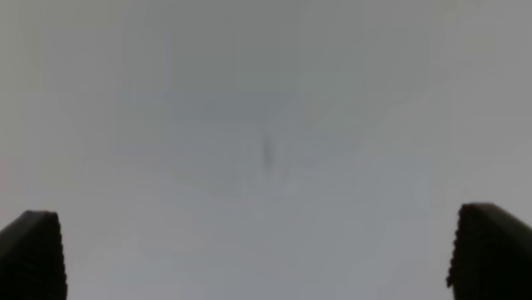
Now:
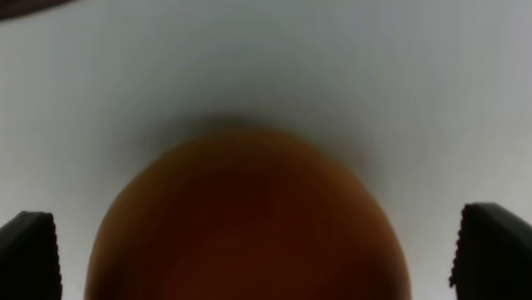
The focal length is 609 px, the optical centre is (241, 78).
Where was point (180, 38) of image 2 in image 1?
out of view
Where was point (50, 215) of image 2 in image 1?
on the gripper
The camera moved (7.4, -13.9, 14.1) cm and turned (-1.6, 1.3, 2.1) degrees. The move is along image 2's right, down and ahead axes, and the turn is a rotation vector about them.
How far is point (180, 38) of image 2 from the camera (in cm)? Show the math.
In image 1: out of view, so can't triangulate
Estimated depth ≈ 13.7 cm
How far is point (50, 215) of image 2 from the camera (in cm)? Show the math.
In image 1: it moves with the camera, so can't triangulate
Estimated depth ≈ 11.8 cm
